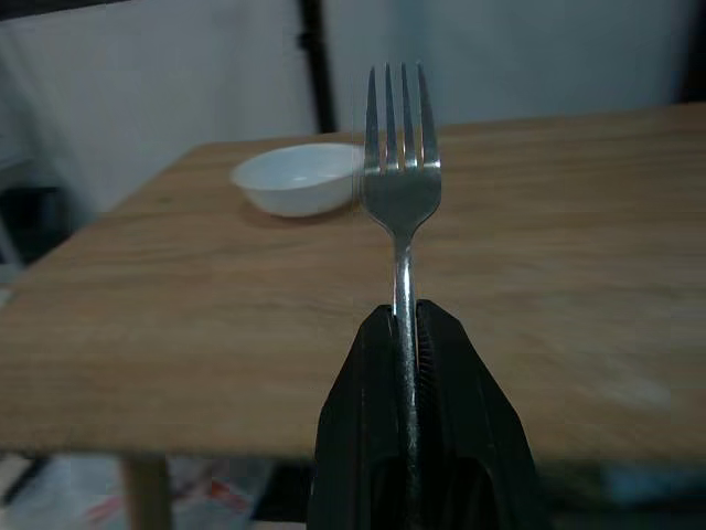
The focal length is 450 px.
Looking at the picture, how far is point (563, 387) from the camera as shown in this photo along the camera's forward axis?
0.210 meters

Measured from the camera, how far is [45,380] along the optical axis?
26.8 centimetres

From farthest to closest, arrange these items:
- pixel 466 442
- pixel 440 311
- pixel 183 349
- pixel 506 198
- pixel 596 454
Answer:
pixel 506 198 → pixel 183 349 → pixel 596 454 → pixel 440 311 → pixel 466 442

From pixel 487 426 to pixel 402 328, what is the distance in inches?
1.21

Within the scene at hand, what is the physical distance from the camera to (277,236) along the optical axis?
0.405m

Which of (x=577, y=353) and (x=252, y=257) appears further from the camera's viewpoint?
(x=252, y=257)

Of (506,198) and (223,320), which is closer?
(223,320)

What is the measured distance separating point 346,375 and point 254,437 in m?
0.150

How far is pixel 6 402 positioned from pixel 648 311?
0.367 meters

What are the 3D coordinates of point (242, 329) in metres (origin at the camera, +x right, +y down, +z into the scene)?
(-0.072, 0.045, 0.286)

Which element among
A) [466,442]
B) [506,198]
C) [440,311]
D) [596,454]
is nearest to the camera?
[466,442]

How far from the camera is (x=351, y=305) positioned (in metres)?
0.293

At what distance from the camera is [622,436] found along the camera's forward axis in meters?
0.183

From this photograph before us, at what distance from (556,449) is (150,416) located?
194 millimetres

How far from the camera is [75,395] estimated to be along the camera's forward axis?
9.88 inches

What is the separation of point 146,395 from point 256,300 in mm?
95

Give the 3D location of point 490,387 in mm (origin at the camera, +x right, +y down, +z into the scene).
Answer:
(23, 21, 75)

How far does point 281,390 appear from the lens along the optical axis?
0.761 ft

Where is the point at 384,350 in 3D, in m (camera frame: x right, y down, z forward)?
(0.006, 0.017, 0.083)

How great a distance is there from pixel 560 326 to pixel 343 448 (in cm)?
21.5

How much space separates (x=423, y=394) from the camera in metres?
0.079

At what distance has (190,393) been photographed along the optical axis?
0.239 m

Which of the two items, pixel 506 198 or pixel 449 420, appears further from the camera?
pixel 506 198
